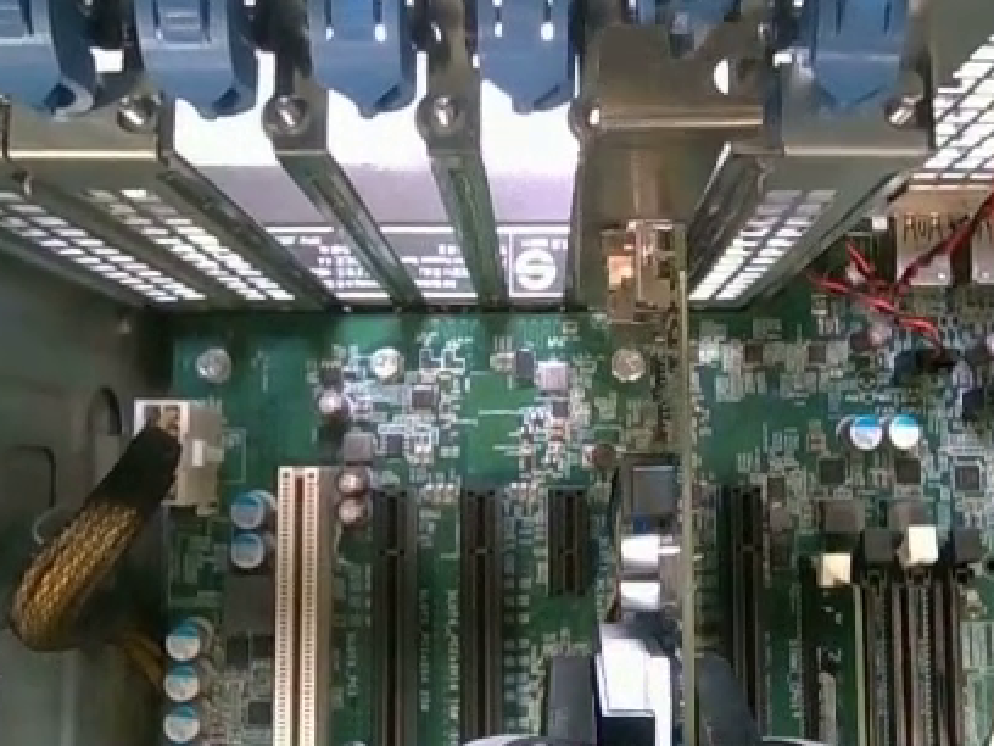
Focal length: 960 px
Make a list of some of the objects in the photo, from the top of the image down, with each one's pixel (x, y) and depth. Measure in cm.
cylindrical capacitor: [858, 432], 22.6 cm
black expansion slot: [481, 508], 22.1 cm
black expansion slot: [739, 508], 22.4 cm
cylindrical capacitor: [252, 510], 22.3 cm
cylindrical capacitor: [188, 639], 21.9 cm

